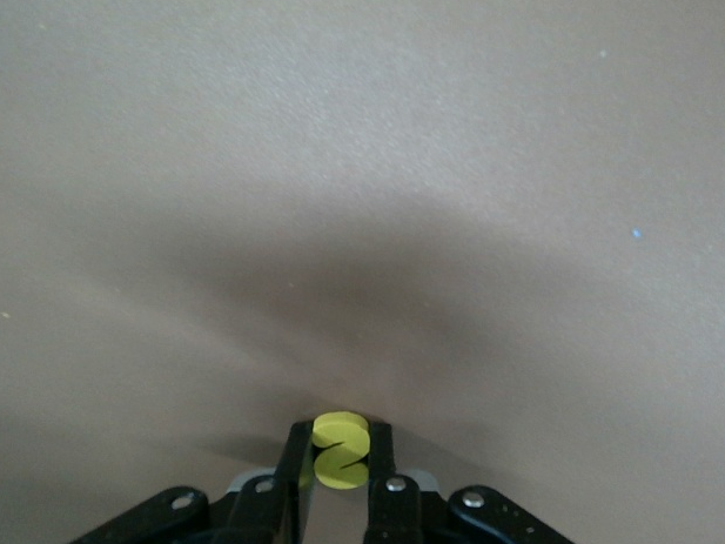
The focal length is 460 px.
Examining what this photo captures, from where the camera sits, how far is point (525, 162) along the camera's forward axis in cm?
14.1

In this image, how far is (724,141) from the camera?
140 millimetres

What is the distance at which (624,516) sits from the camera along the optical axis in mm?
162

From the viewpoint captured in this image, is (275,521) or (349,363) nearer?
(275,521)

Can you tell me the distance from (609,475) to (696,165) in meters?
0.11

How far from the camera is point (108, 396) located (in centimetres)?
15.3

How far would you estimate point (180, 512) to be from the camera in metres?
0.10

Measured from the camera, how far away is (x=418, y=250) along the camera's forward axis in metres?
0.15

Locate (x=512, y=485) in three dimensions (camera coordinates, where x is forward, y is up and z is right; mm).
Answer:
(160, -77, 54)

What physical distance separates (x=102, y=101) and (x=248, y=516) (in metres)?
0.12

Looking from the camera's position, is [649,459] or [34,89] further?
[649,459]

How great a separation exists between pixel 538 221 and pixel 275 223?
83 millimetres

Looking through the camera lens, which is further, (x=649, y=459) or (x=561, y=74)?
(x=649, y=459)

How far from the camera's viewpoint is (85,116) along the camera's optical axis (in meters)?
0.14

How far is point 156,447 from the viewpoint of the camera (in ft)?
0.51

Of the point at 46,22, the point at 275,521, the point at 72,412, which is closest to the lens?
the point at 275,521

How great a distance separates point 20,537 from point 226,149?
0.16m

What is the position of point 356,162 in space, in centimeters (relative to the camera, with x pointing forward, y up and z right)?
(14.1, 3.4, -0.2)

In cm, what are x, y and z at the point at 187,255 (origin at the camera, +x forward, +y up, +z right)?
(14.6, 0.5, -5.6)

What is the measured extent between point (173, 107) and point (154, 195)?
0.090ft

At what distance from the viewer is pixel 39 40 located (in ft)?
0.44

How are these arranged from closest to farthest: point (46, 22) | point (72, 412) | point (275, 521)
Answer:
point (275, 521) < point (46, 22) < point (72, 412)

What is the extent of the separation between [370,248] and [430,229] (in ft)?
0.07
